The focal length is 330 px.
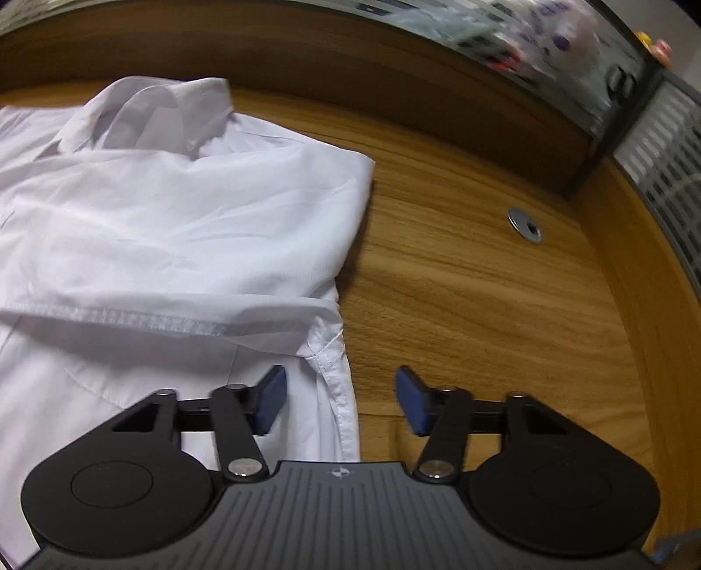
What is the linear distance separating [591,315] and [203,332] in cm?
39.8

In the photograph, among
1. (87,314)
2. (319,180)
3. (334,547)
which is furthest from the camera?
(319,180)

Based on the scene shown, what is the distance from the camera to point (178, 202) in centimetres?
20.6

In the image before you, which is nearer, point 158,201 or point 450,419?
point 450,419

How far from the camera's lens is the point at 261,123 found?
0.936ft

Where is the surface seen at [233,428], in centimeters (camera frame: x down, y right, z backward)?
(3.1, -2.9, -7.1)

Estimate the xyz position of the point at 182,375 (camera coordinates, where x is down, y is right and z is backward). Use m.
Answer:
(0.038, -0.087, -0.147)

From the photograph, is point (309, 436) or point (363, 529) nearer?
point (363, 529)

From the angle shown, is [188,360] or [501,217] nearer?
[188,360]

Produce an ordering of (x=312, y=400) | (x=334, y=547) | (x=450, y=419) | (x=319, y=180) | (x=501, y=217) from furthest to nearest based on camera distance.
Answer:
(x=501, y=217), (x=319, y=180), (x=312, y=400), (x=450, y=419), (x=334, y=547)

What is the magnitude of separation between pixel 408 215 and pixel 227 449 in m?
0.272

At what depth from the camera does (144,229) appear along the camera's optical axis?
0.189 meters

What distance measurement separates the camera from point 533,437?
6.3cm

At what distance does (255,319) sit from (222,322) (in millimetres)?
17

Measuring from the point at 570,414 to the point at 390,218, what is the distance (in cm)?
24.6

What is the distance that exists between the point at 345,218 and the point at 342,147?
0.472 feet

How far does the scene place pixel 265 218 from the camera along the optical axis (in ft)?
0.712

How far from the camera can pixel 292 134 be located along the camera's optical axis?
288 mm

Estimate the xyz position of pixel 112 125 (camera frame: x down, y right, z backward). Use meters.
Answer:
(-0.147, -0.202, -0.187)

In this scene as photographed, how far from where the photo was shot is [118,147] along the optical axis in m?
0.197

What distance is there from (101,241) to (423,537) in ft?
0.772

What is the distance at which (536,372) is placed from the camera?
0.804 ft

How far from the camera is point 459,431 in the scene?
0.072 m
